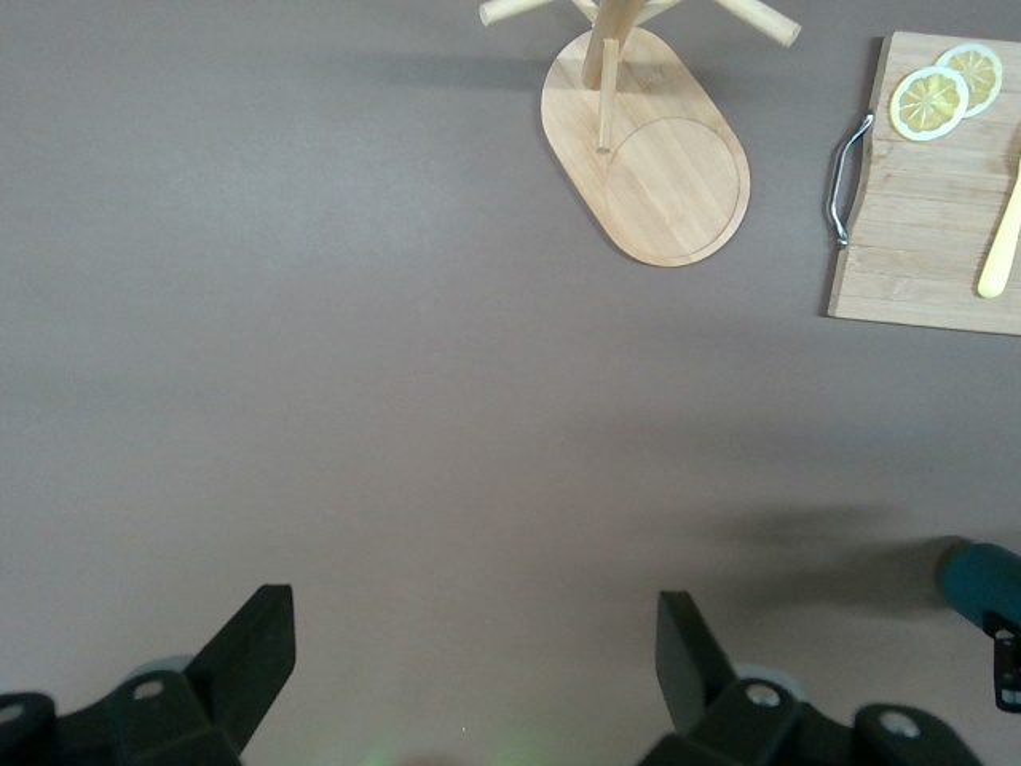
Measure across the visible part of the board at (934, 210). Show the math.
Real size ≈ 23.9 cm
Opposite edges: (924, 324), (950, 37)
Size in pixels = √((950 - 924)² + (324 - 37)²) = 288 px
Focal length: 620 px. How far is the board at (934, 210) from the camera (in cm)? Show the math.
Distance = focal length · real size / size in pixels = 620 · 23.9 / 288 = 51.5 cm
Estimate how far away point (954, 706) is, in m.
0.660
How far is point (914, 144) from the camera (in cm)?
52.8
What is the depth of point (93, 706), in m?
0.109
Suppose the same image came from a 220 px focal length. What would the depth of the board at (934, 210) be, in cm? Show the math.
Distance = focal length · real size / size in pixels = 220 · 23.9 / 288 = 18.3 cm
